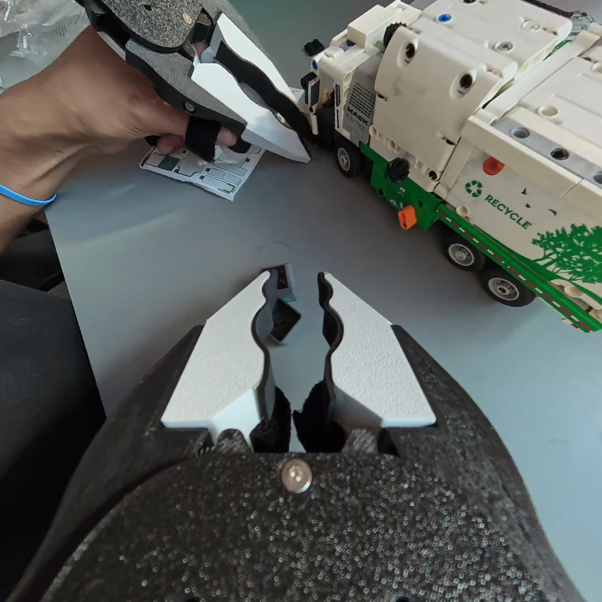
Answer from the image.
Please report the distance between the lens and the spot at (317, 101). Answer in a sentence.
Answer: The spot at (317, 101) sits 18.1 cm from the camera.
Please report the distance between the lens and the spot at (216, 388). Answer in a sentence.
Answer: The spot at (216, 388) sits 7.1 cm from the camera.
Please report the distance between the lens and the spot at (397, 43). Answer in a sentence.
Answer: The spot at (397, 43) sits 12.0 cm from the camera.
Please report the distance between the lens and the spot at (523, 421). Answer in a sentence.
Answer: The spot at (523, 421) sits 14.7 cm from the camera.
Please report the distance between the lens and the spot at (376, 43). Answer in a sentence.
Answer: The spot at (376, 43) sits 15.4 cm from the camera.
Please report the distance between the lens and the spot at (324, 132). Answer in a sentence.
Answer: The spot at (324, 132) sits 20.4 cm from the camera.
